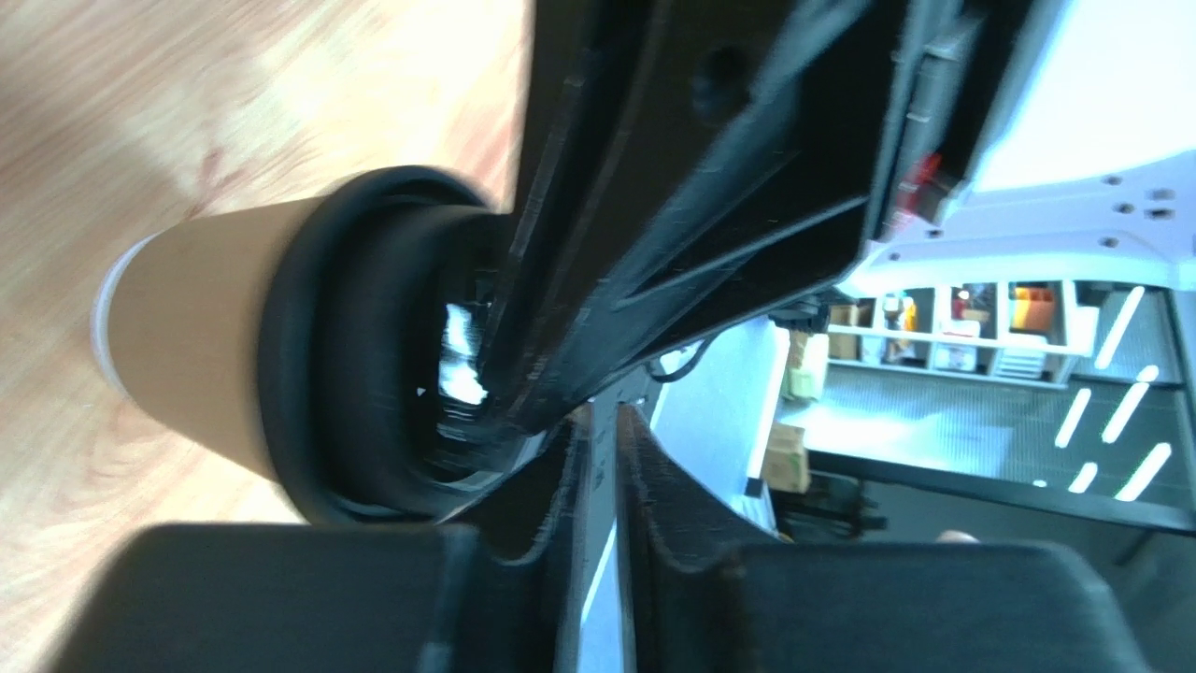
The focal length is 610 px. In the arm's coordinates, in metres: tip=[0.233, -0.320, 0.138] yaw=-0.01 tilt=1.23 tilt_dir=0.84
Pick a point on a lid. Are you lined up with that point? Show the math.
Lid: at (344, 371)
Spot straight below the gripper: (278, 379)
Error right in the picture ≈ -0.054 m (as if seen from straight overhead; perspective puts the point's pixel right of the landing spot)
Error up in the picture ≈ 0.015 m
Picture right, in the arm's axes = (cos(yaw), sin(yaw)) = (cos(-0.01), sin(-0.01)) = (1.000, -0.010)
Picture up, in the arm's axes = (-sin(yaw), cos(yaw)) = (0.010, 1.000)
Move = error right × picture right + error up × picture up = -0.054 × (1.000, -0.010) + 0.015 × (0.010, 1.000) = (-0.054, 0.016) m
Goal = tip + move = (0.233, -0.320) + (-0.054, 0.016) = (0.179, -0.304) m
Length of the move = √((-0.054)² + 0.016²) = 0.056 m
Lined up (within 0.02 m)? 0.056 ≥ 0.02, so no
